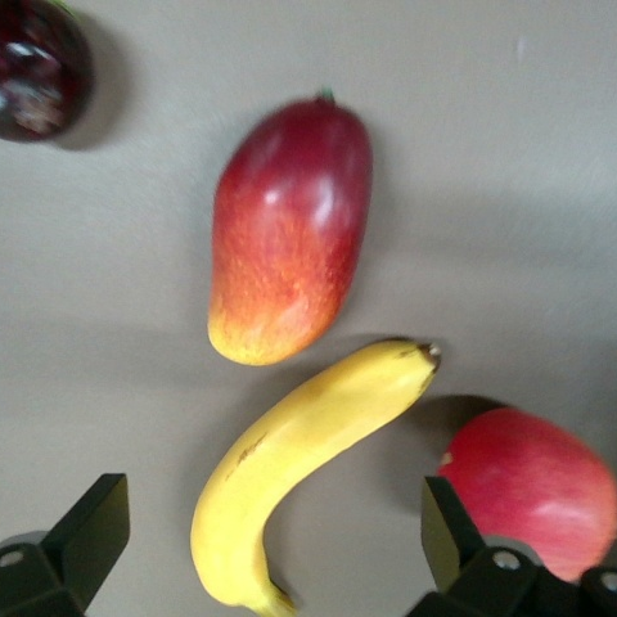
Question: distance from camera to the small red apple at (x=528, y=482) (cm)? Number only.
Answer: 20.5

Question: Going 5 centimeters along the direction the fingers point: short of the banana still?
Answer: yes

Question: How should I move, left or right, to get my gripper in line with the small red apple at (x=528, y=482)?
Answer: right

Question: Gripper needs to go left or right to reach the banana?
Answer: right

